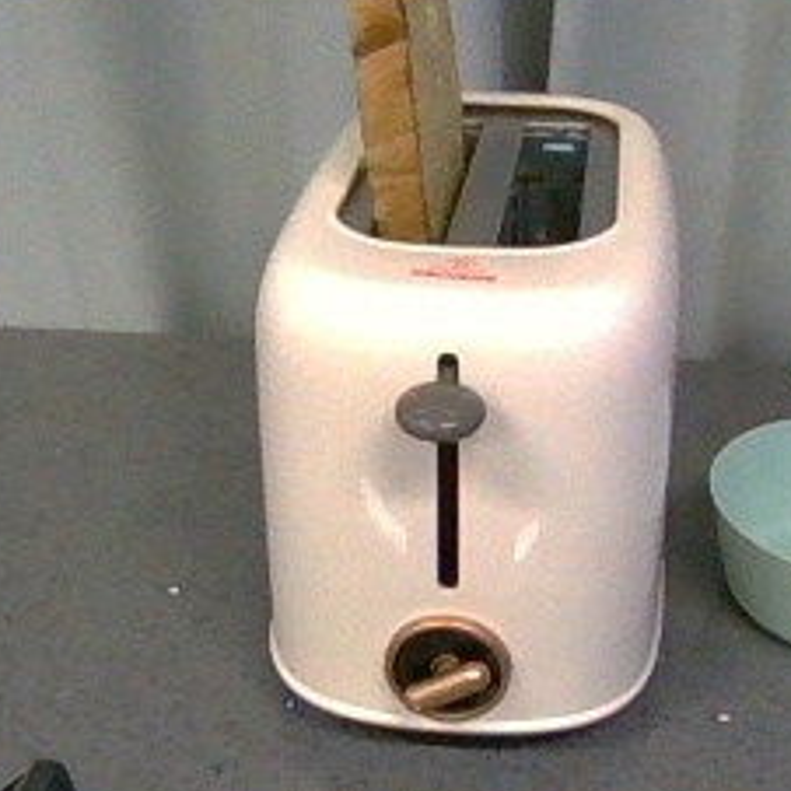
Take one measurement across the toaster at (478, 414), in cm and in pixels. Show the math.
Real span ≈ 12.2 cm
Edge pixels: (260, 414), (670, 414)
Span in pixels = 670 − 260 = 410 px
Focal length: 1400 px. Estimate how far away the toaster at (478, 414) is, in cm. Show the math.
Depth = focal length × real span / span in pixels = 1400 × 12.2 / 410 = 41.7 cm
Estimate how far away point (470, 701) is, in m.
0.44
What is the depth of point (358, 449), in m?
0.40
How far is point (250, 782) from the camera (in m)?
0.46
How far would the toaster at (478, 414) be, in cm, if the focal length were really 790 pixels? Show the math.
Depth = focal length × real span / span in pixels = 790 × 12.2 / 410 = 23.5 cm
